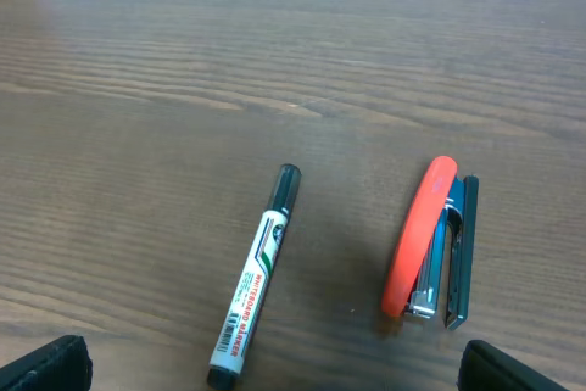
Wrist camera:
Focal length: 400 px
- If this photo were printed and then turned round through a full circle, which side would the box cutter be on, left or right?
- right
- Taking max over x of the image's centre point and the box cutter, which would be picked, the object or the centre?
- the object
